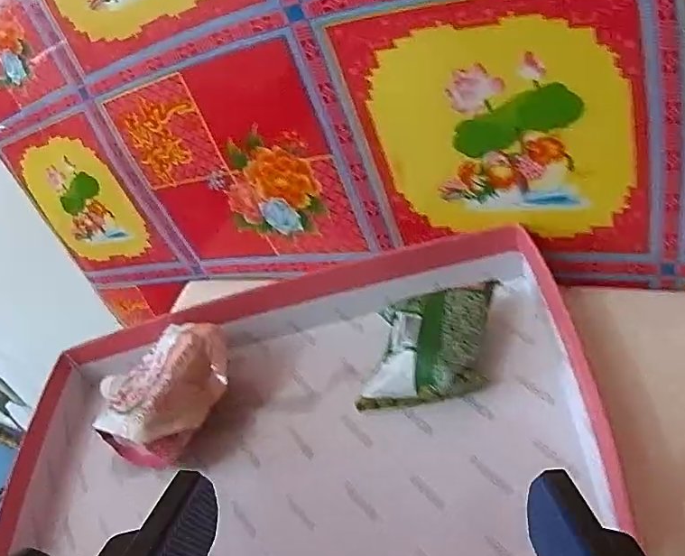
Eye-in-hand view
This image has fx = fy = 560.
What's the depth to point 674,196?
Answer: It's 8.2 inches away.
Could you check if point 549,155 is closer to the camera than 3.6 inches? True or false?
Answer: false
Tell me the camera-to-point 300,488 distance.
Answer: Point 300,488 sits about 8.7 inches away.
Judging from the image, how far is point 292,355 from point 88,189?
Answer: My estimate is 7.6 inches.
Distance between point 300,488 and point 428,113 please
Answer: ~6.7 inches
